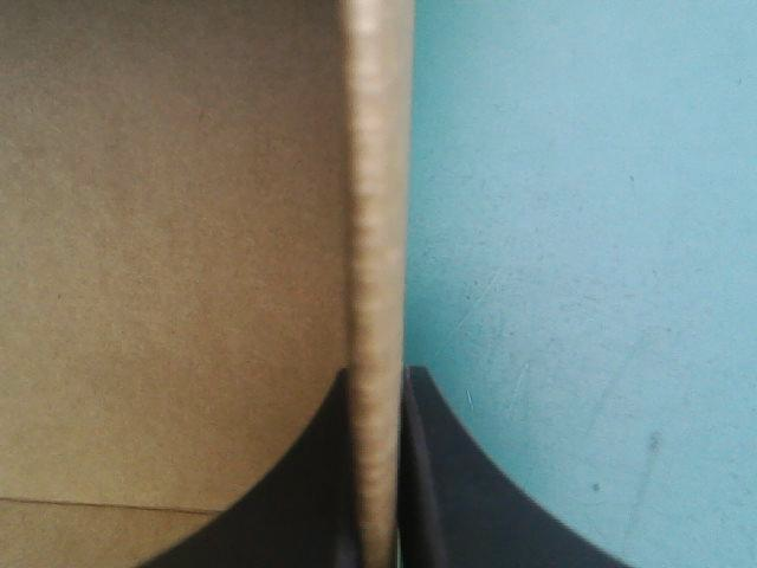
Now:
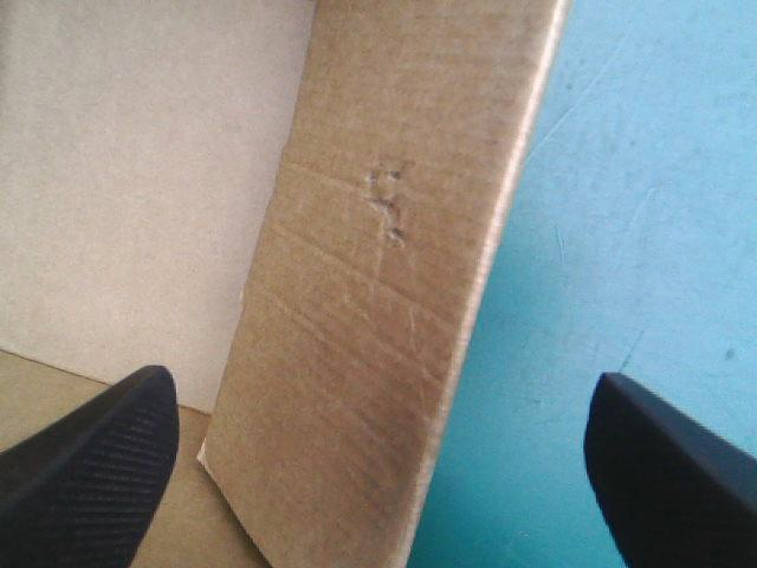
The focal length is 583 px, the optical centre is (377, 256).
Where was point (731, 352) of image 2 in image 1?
[598, 485]
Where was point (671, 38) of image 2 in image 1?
[534, 271]
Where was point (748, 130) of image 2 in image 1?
[588, 328]
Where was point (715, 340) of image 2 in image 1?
[585, 475]
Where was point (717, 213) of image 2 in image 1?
[575, 382]
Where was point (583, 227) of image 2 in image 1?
[489, 391]
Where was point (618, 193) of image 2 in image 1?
[509, 367]
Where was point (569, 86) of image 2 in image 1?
[474, 299]
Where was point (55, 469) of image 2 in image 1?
on the gripper
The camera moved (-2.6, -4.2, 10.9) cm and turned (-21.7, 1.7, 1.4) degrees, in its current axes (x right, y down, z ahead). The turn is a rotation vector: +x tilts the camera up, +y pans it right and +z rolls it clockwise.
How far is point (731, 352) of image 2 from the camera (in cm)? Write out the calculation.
Match in image 1: (598, 485)
Lens distortion: small
Without the rotation = (598, 485) rotated by (21.7, -1.7, -1.4) degrees = (567, 248)
Shift in x = 567 - 731 = -164 px
Pixels from centre = 567 - 377 = 190 px
Depth = (focal length * move right - pixels from centre * move ahead) / shift = (583 * (-2.6) - 190 * 10.9) / (-164) = (-1515.8 - 2071) / (-164) = -3586.8 / (-164) = 21.9 cm
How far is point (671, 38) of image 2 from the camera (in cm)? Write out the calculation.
Match in image 1: (534, 271)
Lens distortion: small
Without the rotation = (534, 271) rotated by (21.7, -1.7, -1.4) degrees = (523, 38)
Shift in x = 523 - 671 = -148 px
Pixels from centre = 523 - 377 = 146 px
Depth = (focal length * move right - pixels from centre * move ahead) / shift = (583 * (-2.6) - 146 * 10.9) / (-148) = (-1515.8 - 1591.4) / (-148) = -3107.2 / (-148) = 21.0 cm
